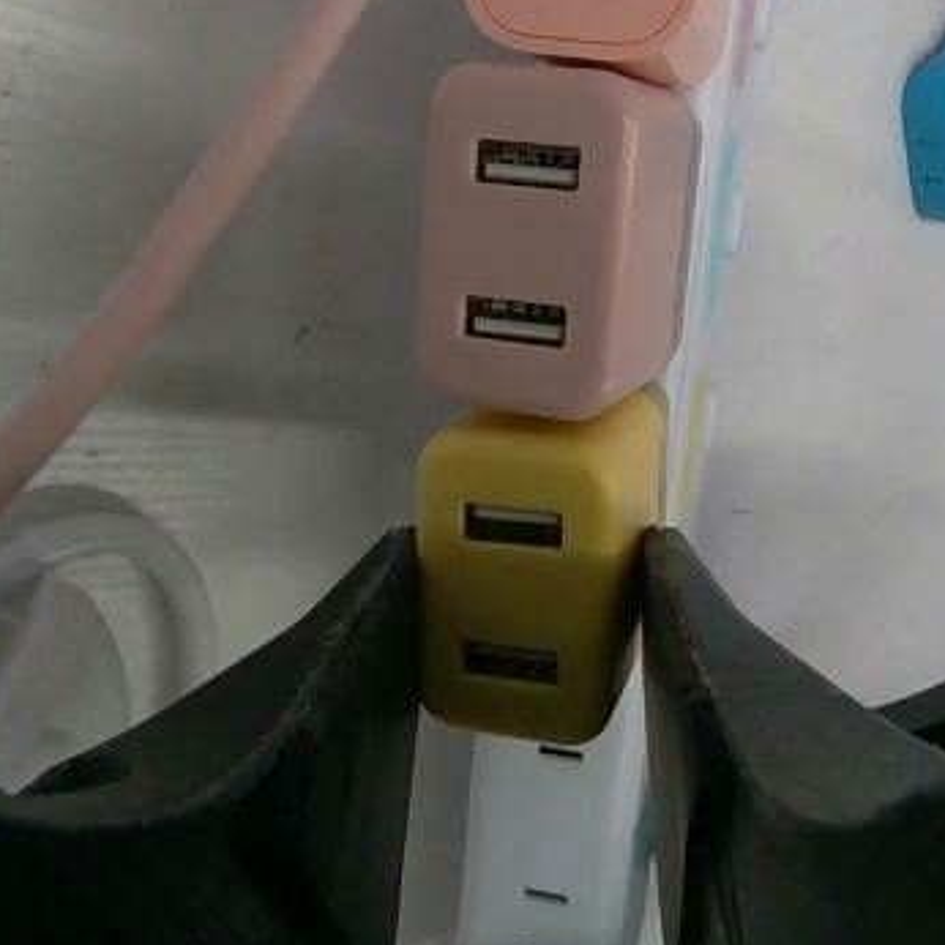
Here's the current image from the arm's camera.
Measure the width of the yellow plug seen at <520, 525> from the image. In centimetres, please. 2.6 centimeters
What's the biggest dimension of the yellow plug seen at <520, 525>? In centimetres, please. 4.0 centimeters
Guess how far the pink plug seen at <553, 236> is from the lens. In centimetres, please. 12.3 centimeters
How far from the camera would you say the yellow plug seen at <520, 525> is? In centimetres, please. 12.9 centimeters
